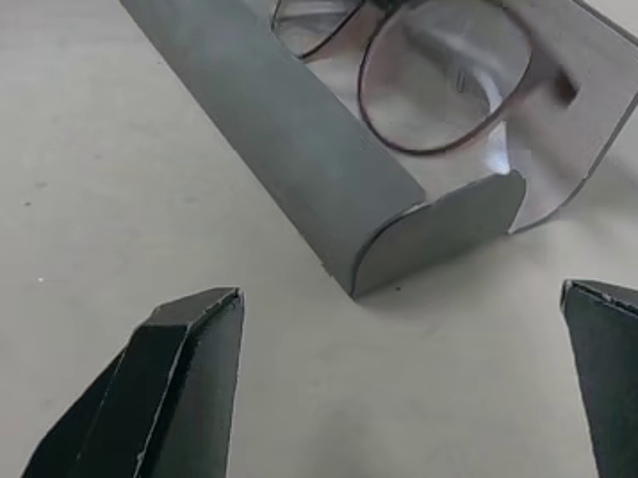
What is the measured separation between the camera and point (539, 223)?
0.650 feet

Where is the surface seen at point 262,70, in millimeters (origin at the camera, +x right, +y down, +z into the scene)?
(-14, -43, 178)

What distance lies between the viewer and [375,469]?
0.456 ft

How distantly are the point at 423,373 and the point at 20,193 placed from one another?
0.342 ft

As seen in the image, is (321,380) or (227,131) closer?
(321,380)

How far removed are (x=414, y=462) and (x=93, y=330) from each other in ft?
0.24

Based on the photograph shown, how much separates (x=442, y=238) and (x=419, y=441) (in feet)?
0.15

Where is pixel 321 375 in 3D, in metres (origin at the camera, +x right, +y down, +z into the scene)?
(0.000, 0.029, 0.152)

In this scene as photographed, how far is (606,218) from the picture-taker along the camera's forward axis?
20.8 cm

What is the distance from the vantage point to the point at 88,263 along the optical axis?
16.0 cm

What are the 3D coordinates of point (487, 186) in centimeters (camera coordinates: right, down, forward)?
(3.8, -1.2, 15.9)

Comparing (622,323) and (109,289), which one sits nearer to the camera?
(622,323)

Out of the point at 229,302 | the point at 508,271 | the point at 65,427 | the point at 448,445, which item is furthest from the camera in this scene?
the point at 508,271

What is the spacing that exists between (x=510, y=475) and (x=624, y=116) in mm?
96

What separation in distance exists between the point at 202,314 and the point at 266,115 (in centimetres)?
9.7

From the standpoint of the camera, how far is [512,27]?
0.645 feet

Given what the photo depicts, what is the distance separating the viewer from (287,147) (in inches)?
6.62

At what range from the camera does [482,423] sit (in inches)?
5.96

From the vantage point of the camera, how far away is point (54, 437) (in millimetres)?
68

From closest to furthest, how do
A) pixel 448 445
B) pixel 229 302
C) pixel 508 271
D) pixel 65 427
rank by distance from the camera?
pixel 65 427, pixel 229 302, pixel 448 445, pixel 508 271

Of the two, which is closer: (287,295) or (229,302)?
(229,302)

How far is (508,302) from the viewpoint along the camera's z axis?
17.5cm

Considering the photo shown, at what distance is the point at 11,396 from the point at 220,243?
59mm
